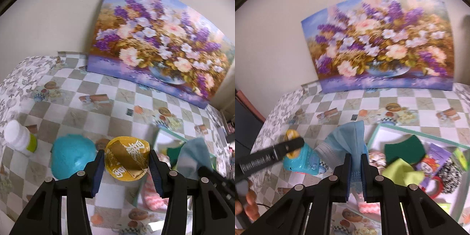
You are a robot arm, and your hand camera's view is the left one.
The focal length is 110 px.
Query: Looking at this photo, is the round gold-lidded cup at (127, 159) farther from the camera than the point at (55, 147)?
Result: no
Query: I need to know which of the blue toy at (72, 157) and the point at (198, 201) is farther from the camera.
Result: the blue toy at (72, 157)
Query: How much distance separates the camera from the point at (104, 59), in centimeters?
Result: 37.1 cm
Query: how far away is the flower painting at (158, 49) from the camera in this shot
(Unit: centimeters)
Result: 31.8 cm
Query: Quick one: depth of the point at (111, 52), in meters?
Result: 0.350 m
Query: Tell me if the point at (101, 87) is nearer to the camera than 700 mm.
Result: yes
